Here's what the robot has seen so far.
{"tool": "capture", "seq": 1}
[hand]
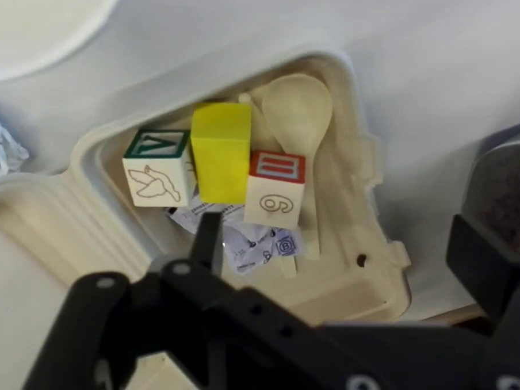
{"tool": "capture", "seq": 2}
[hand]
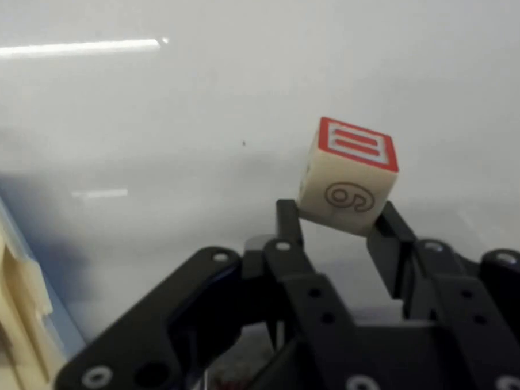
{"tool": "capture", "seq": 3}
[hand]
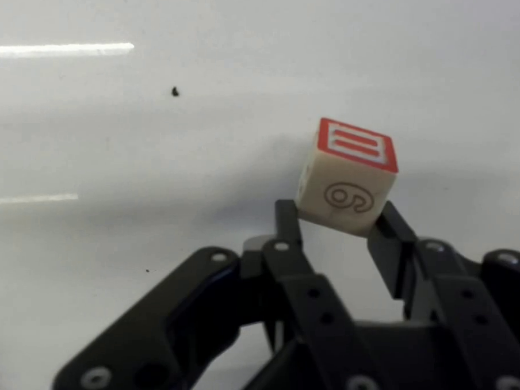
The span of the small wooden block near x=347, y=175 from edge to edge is 0.03 m.
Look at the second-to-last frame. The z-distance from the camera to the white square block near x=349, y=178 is 0.14 m.
